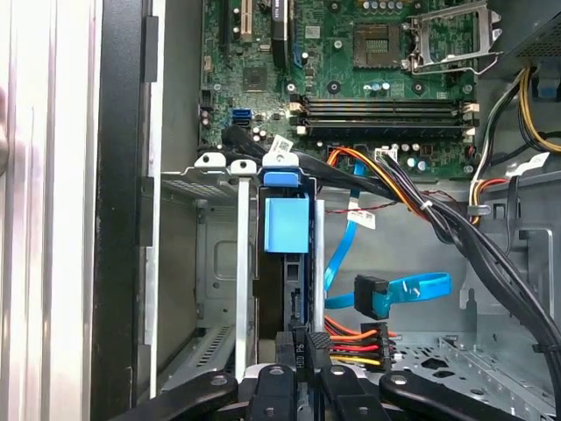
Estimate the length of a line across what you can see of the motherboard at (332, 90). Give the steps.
Actual size ≈ 24.0 cm
Opposite edges: (202, 90), (474, 90)
Apparent size = 474 - 202 = 272 px
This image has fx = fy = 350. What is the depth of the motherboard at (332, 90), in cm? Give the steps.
Depth = focal length · actual size / apparent size = 350 · 24.0 / 272 = 30.9 cm
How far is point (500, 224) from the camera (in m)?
0.252
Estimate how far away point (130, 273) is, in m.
0.152
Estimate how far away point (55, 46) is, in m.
0.342
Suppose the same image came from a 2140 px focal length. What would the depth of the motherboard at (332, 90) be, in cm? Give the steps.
Depth = focal length · actual size / apparent size = 2140 · 24.0 / 272 = 188.8 cm
